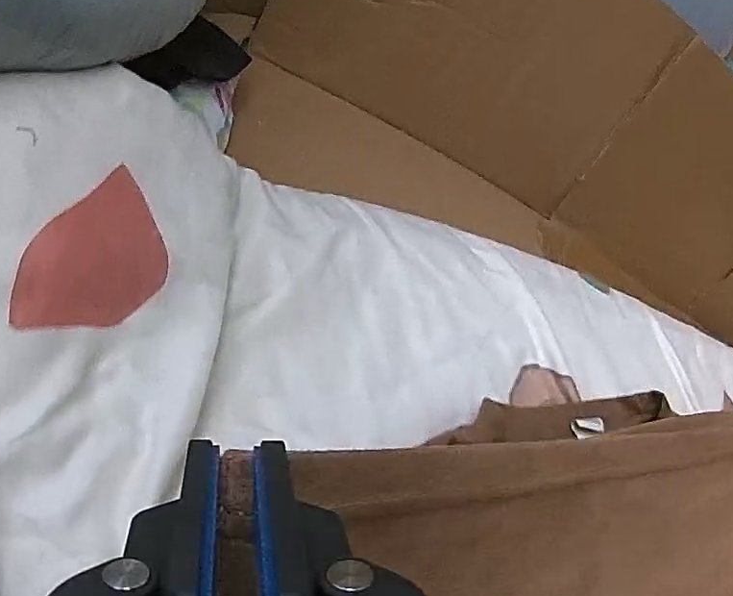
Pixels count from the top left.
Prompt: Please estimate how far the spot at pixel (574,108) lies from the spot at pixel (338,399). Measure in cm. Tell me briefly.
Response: Between the spot at pixel (574,108) and the spot at pixel (338,399), the distance is 29.1 cm.

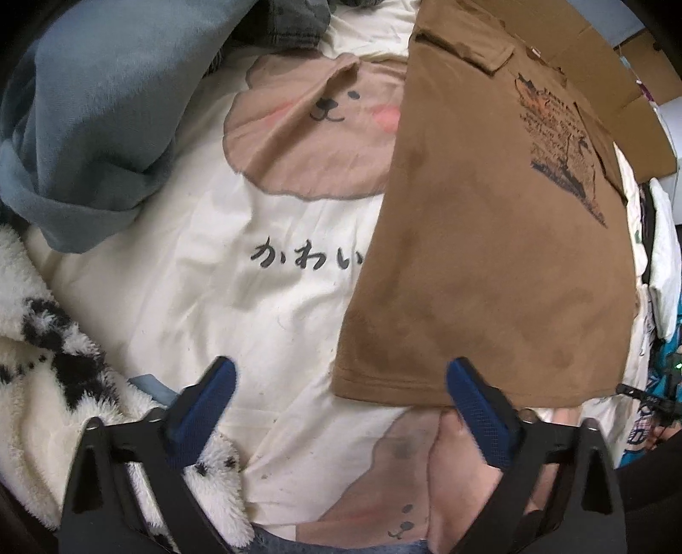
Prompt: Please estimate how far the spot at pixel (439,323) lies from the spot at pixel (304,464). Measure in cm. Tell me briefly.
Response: Between the spot at pixel (439,323) and the spot at pixel (304,464), the distance is 13.8 cm.

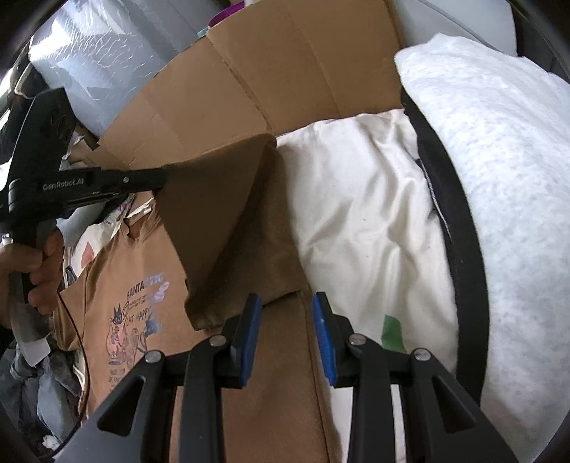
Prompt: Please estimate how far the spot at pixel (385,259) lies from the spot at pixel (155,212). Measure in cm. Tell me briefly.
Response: Between the spot at pixel (385,259) and the spot at pixel (155,212), the distance is 34.8 cm.

